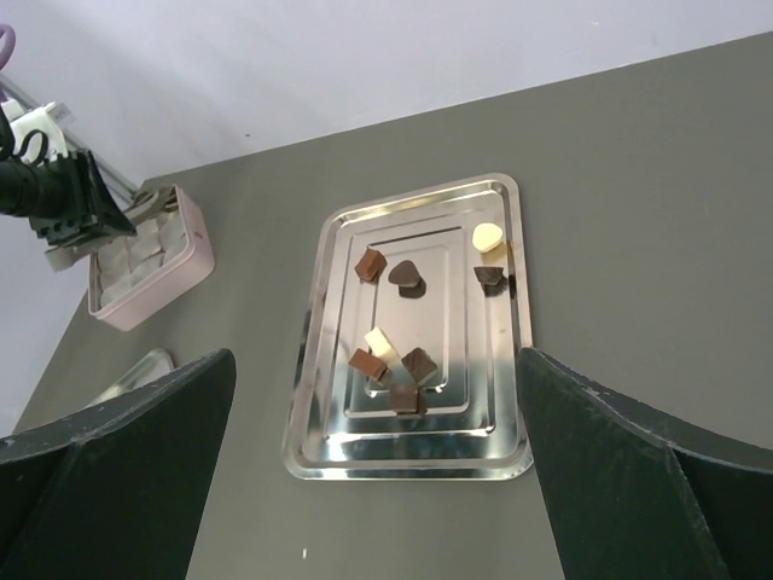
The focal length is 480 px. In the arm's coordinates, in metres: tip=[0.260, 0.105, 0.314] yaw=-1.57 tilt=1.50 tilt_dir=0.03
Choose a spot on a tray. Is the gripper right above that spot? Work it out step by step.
Tray: at (344, 434)
Going straight down, the gripper lands at: (526, 521)
Gap right in the image ≈ -0.165 m
Gap up in the image ≈ 0.093 m
Image right, in the arm's axes = (cos(yaw), sin(yaw)) = (cos(-1.57), sin(-1.57)) = (0.001, -1.000)
Image up, in the arm's axes = (-sin(yaw), cos(yaw)) = (1.000, 0.001)
Move = gap right · image right + gap up · image up = -0.165 · (0.001, -1.000) + 0.093 · (1.000, 0.001) = (0.093, 0.165) m
Target = tip + move = (0.260, 0.105) + (0.093, 0.165) = (0.353, 0.270) m
Distance to move = √(0.093² + 0.165²) = 0.189 m
Lined up (within 0.02 m)? 0.189 ≥ 0.02, so no
